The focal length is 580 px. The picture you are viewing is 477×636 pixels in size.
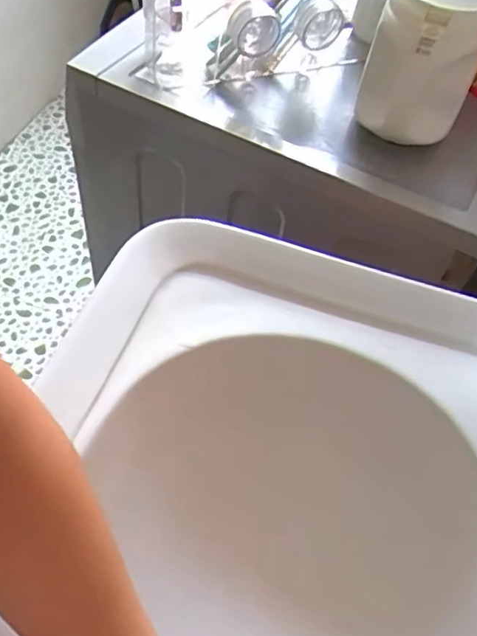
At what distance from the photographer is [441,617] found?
1.434 ft

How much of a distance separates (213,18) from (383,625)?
0.807 metres

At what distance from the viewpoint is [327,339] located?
0.499 metres

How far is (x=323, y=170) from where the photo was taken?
0.693m

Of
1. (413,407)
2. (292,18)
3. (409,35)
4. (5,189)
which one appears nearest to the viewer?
(413,407)

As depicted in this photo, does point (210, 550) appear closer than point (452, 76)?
Yes

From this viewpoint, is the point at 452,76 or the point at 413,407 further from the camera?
the point at 452,76

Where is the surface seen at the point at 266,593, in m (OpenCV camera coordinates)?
(0.022, 0.220, 0.467)

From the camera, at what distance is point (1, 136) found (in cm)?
181.2

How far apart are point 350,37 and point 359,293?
53.0 centimetres

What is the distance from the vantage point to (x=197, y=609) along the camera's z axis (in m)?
0.462

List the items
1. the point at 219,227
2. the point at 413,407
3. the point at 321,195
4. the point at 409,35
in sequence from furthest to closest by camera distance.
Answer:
1. the point at 321,195
2. the point at 409,35
3. the point at 219,227
4. the point at 413,407

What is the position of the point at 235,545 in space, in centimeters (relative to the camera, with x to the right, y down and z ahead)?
(-0.3, 18.6, 47.7)

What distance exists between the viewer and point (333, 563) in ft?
1.531

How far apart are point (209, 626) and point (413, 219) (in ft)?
1.522

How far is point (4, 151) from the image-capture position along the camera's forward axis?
72.10 inches

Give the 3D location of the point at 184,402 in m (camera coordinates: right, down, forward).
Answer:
(-0.045, 0.070, 0.480)

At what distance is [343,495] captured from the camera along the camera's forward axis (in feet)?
1.536

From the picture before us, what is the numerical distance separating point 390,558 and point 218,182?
48.8 cm

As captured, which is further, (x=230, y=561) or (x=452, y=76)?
(x=452, y=76)

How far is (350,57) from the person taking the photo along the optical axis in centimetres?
86.5

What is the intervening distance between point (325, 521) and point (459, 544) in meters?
0.099

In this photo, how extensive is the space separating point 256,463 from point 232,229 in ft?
0.701
